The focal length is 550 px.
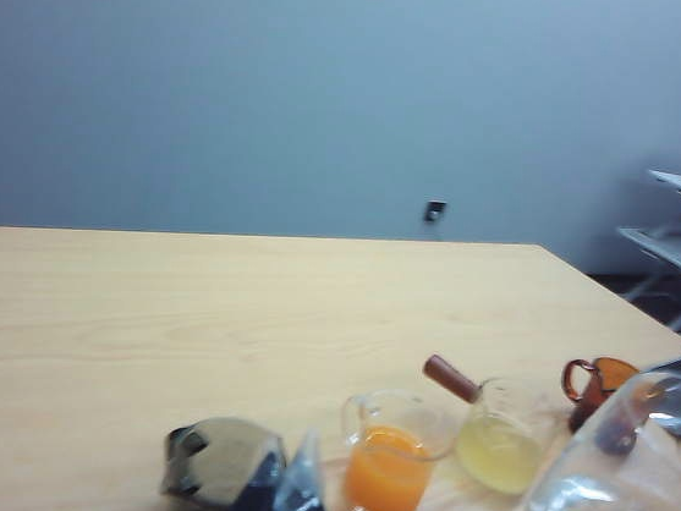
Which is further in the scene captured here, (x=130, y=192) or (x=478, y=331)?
(x=130, y=192)

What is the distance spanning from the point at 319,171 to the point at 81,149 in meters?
0.735

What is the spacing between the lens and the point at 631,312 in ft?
2.493

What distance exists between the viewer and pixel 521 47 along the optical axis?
198.3cm

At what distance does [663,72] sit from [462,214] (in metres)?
1.021

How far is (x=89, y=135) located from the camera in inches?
59.73

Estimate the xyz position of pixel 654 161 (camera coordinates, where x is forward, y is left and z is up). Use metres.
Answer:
(2.588, -1.452, 0.433)

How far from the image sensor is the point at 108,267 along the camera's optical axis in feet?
1.702

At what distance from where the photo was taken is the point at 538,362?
1.877ft

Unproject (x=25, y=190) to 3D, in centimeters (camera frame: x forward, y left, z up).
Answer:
(153.0, 86.8, 18.0)

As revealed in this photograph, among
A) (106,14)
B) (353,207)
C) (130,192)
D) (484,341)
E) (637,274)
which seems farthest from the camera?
(637,274)

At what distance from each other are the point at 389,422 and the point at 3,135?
146.8 centimetres

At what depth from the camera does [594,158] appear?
2.430 metres

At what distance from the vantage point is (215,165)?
170.7 centimetres

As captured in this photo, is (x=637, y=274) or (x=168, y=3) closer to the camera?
(x=168, y=3)

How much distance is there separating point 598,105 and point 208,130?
1601 mm

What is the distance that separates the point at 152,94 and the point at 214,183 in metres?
0.325

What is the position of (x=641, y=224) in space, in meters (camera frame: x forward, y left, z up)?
(2.772, -1.488, 0.155)

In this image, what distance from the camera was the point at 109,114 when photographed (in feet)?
4.954

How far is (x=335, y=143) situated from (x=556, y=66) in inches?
36.31

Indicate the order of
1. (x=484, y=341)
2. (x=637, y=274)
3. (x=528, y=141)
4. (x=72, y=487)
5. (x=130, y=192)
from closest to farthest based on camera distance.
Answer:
1. (x=72, y=487)
2. (x=484, y=341)
3. (x=130, y=192)
4. (x=528, y=141)
5. (x=637, y=274)

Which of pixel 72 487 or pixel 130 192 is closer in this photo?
pixel 72 487

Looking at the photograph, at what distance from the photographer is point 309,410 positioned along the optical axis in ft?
1.372
